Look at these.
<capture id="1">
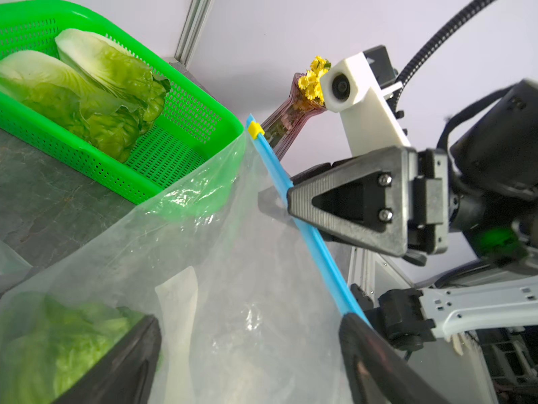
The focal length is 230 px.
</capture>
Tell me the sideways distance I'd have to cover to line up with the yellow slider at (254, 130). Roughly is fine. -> Right: 7 mm
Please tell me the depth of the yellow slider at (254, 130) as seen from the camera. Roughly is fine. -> ~178 mm
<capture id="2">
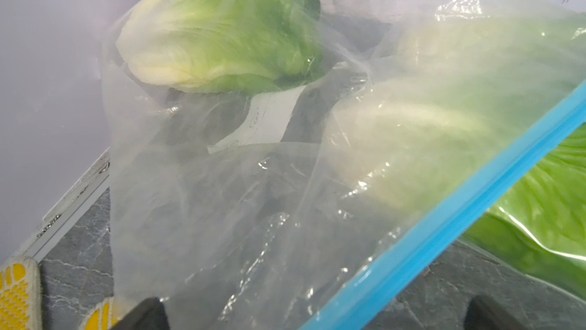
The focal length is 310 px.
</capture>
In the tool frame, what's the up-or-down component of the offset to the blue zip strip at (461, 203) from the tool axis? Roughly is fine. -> Up: 20 mm
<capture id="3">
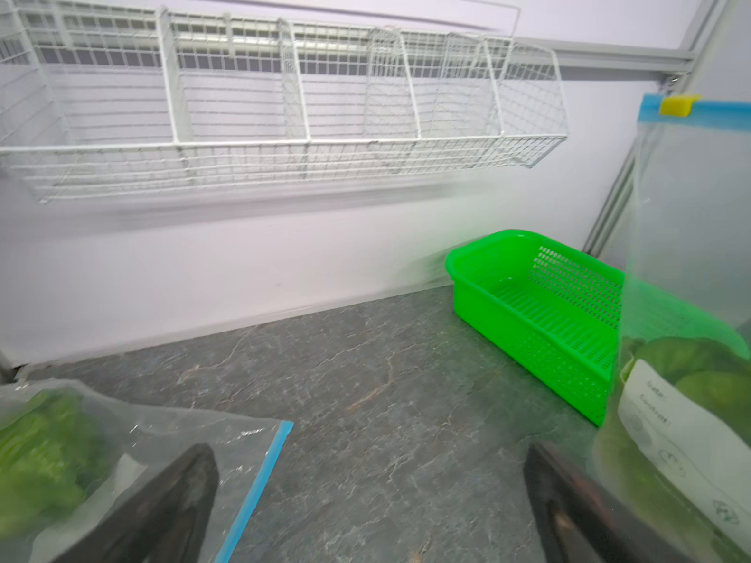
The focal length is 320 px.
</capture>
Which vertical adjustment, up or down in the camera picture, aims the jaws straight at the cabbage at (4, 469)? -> Down
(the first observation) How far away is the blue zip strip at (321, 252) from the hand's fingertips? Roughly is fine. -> ~59 mm
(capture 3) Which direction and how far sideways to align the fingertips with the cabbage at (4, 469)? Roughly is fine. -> Left: 312 mm
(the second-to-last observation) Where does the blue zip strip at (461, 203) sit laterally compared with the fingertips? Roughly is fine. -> Right: 54 mm
